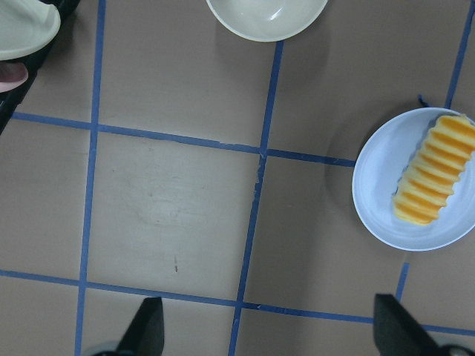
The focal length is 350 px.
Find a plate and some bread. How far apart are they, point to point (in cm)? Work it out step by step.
Plate: at (379, 185), depth ≈ 49.8 cm
Bread: at (434, 178), depth ≈ 45.7 cm
Gap in the image plane ≈ 5.8 cm
Depth gap = 49.8 − 45.7 = 4.1 cm
Distance = √(gap in the image plane² + depth gap²) = √(5.8² + 4.1²) = 7.1 cm
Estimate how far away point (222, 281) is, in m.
0.532
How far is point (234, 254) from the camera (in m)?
0.522
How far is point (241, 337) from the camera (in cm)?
55.0
